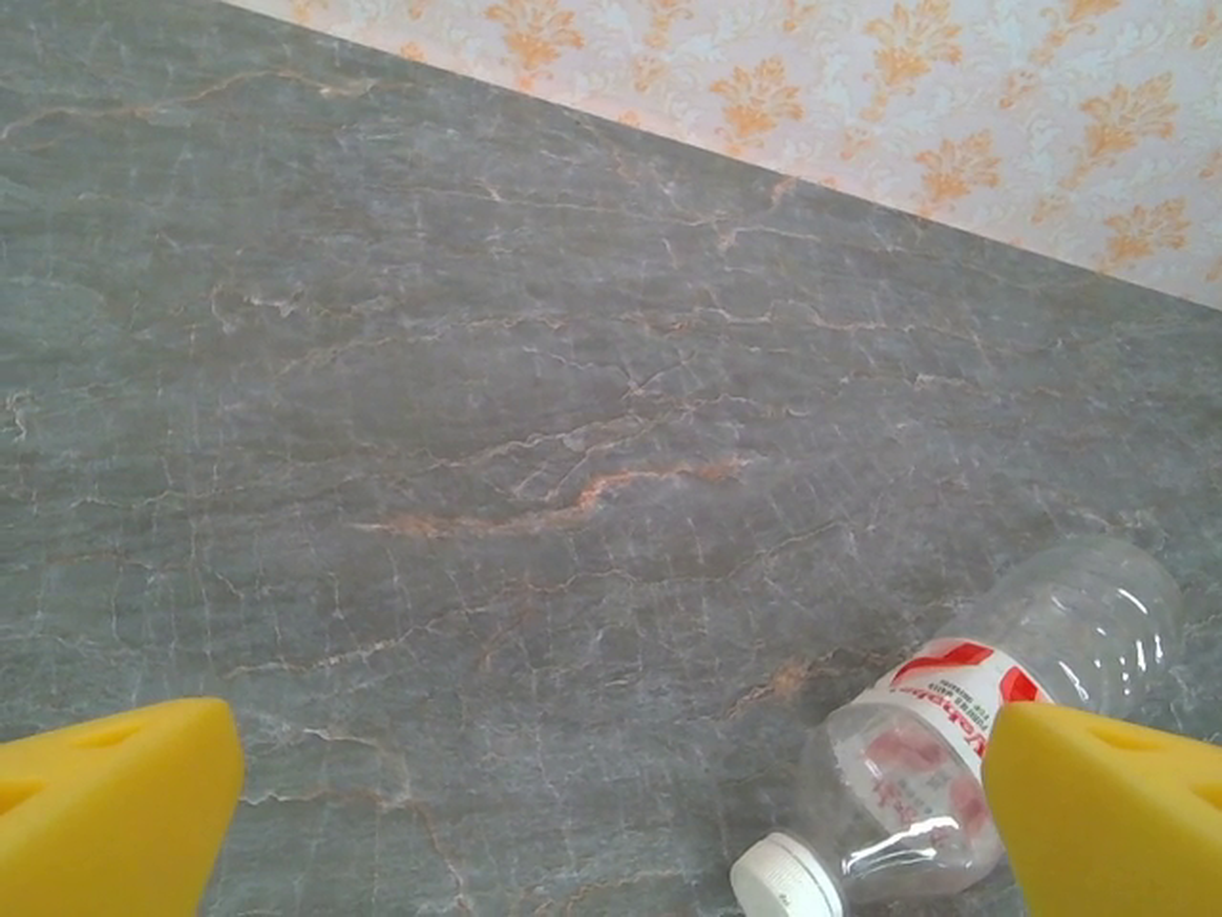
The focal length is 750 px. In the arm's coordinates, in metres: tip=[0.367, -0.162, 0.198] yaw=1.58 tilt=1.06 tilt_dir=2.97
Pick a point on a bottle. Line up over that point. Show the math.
Bottle: at (1075, 629)
Spot straight below the gripper: (446, 868)
Offset right in the image ~ 0.217 m
Offset up in the image ~ 0.078 m
Image right, in the arm's axes = (cos(yaw), sin(yaw)) = (cos(1.58), sin(1.58)) = (-0.009, 1.000)
Image up, in the arm's axes = (-sin(yaw), cos(yaw)) = (-1.000, -0.009)
Move = offset right * image right + offset up * image up = 0.217 * (-0.009, 1.000) + 0.078 * (-1.000, -0.009) = (-0.080, 0.216) m
Target = tip + move = (0.367, -0.162) + (-0.080, 0.216) = (0.287, 0.054) m
Distance to move = sqrt((-0.080)**2 + 0.216**2) = 0.230 m
Lined up before the move (within 0.02 m)? 0.230 >= 0.02, so no
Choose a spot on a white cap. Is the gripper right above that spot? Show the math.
White cap: at (778, 879)
Spot straight below the gripper: (446, 868)
Offset right in the image ~ 0.093 m
Offset up in the image ~ -0.005 m
Image right, in the arm's axes = (cos(yaw), sin(yaw)) = (cos(1.58), sin(1.58)) = (-0.009, 1.000)
Image up, in the arm's axes = (-sin(yaw), cos(yaw)) = (-1.000, -0.009)
Move = offset right * image right + offset up * image up = 0.093 * (-0.009, 1.000) + (-0.005) * (-1.000, -0.009) = (0.004, 0.093) m
Target = tip + move = (0.367, -0.162) + (0.004, 0.093) = (0.371, -0.069) m
Distance to move = sqrt(0.004**2 + 0.093**2) = 0.093 m
Lined up (within 0.02 m)? 0.093 >= 0.02, so no
